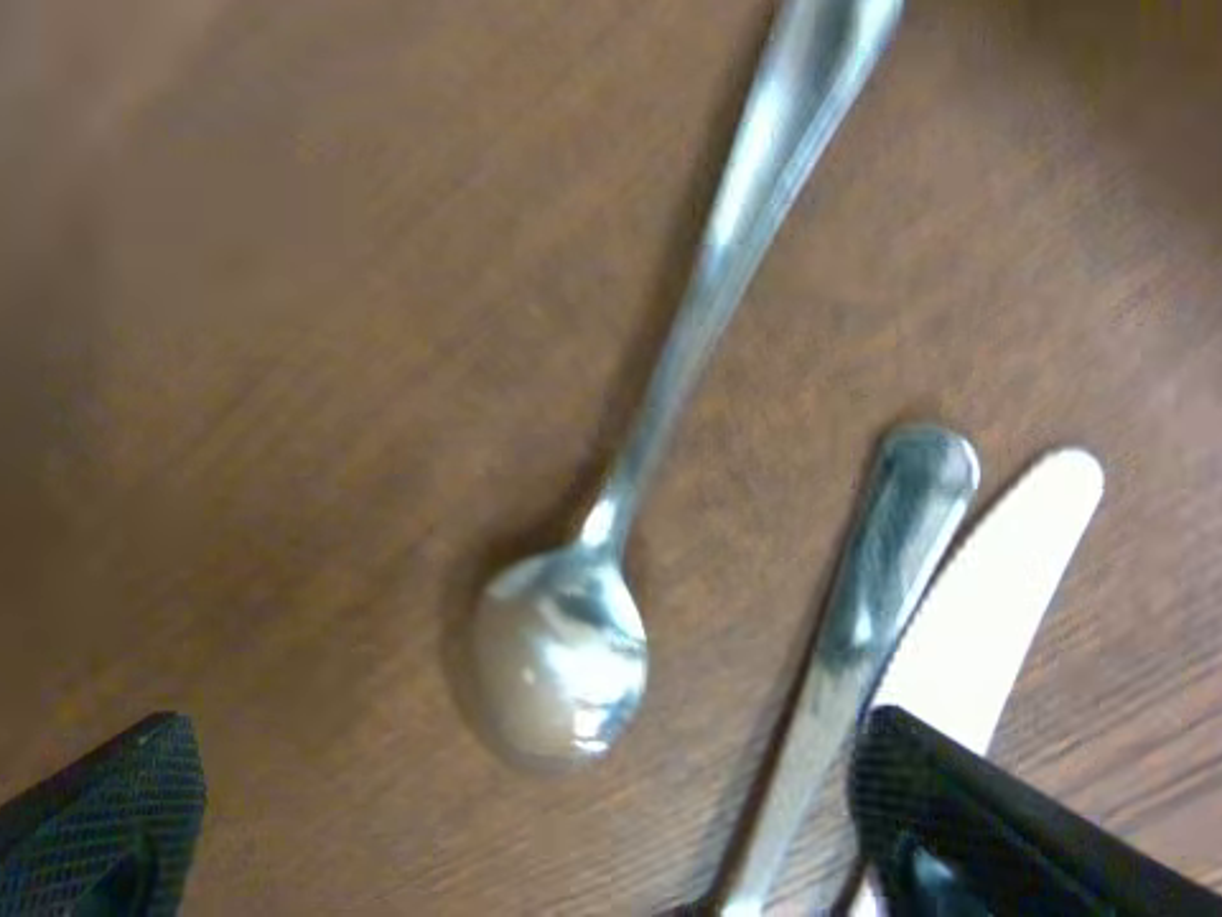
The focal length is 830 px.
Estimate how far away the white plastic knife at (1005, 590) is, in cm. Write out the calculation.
Physical span ≈ 2.0 cm
Edges: (946, 563), (1045, 609)
Span in the image = sqrt((1045 - 946)^2 + (609 - 563)^2) = 109 px
Distance from the camera = focal length * physical span / span in the image = 830 * 2.0 / 109 = 15.2 cm
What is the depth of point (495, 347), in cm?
18.8
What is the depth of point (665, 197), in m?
0.17
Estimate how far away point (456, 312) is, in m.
0.19
